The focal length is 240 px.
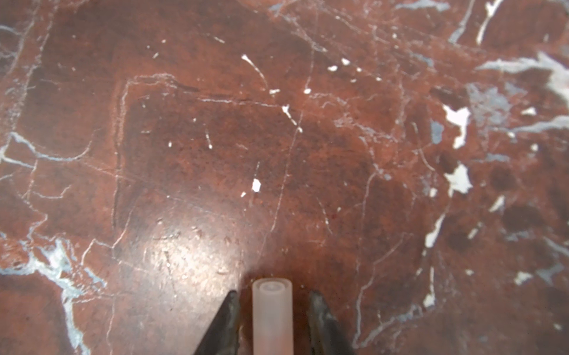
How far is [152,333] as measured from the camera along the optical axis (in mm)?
102

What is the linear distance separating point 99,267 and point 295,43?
13.0 centimetres

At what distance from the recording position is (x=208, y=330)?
72 mm

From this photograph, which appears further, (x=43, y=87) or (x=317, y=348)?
(x=43, y=87)

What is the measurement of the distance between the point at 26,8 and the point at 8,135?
0.206 ft

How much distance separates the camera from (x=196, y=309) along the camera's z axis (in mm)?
102

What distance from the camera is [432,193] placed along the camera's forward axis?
101 mm

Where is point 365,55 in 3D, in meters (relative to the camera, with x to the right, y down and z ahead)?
(0.035, -0.050, 0.104)

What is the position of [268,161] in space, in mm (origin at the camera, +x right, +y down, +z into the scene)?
(-8, -7, 104)

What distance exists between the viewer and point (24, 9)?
0.366ft

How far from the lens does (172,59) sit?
107 millimetres

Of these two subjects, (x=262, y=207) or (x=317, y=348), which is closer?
(x=317, y=348)

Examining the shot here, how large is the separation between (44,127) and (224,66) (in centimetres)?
9.4

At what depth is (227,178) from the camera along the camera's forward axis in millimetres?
104

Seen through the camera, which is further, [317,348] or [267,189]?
[267,189]

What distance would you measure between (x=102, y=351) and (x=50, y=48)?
139mm

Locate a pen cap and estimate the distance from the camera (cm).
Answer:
(272, 321), 8.9 cm

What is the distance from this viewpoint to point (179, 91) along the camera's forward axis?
10.7 centimetres
